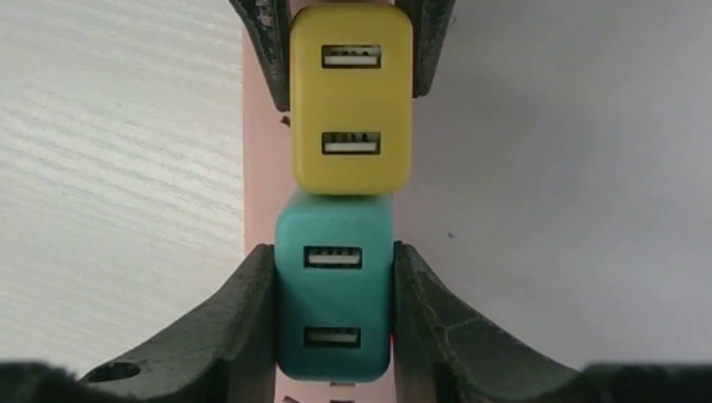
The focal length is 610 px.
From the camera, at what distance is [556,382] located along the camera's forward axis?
68mm

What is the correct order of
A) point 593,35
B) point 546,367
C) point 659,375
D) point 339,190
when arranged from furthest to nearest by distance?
point 593,35
point 339,190
point 546,367
point 659,375

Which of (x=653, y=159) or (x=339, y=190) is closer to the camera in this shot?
(x=339, y=190)

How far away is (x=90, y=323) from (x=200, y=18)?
0.111 m

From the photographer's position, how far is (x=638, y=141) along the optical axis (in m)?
0.199

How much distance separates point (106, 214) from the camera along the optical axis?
204mm

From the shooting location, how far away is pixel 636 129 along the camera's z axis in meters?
0.198

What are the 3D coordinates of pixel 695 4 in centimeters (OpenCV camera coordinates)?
(10.7, -6.2, 19.2)

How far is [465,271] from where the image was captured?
0.206 m

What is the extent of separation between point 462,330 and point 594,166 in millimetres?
129

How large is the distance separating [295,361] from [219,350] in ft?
0.167

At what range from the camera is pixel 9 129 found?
0.653ft

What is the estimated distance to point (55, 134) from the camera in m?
0.199

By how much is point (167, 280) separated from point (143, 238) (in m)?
0.017

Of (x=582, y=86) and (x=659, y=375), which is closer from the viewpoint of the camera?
(x=659, y=375)

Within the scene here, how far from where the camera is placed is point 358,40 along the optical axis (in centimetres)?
12.3

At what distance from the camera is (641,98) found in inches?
7.74

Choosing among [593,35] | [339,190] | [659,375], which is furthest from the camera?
[593,35]

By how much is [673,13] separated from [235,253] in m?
0.162

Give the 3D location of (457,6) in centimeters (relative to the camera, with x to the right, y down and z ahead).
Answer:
(3.2, -6.2, 19.2)

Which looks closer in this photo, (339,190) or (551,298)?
(339,190)

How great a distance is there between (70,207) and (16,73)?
0.047 metres

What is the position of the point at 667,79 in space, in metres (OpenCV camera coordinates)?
(0.100, -0.039, 0.195)
